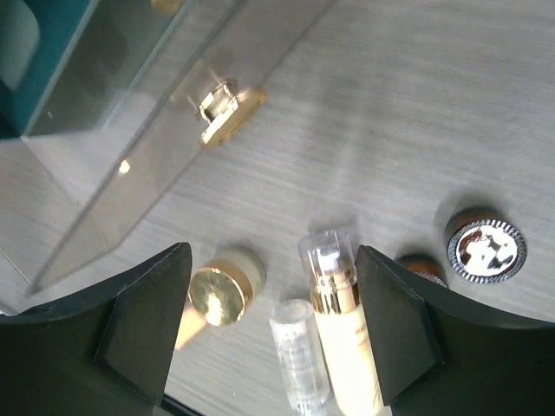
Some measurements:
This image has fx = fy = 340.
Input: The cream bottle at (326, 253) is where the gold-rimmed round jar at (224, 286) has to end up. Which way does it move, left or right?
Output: Right.
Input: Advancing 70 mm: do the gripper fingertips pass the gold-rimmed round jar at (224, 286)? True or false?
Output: True.
